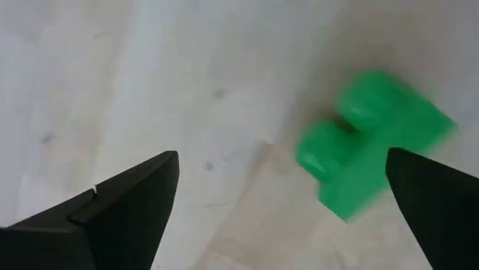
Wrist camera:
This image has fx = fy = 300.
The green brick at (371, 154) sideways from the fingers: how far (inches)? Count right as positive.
1.7
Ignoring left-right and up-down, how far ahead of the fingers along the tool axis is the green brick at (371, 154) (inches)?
0.8
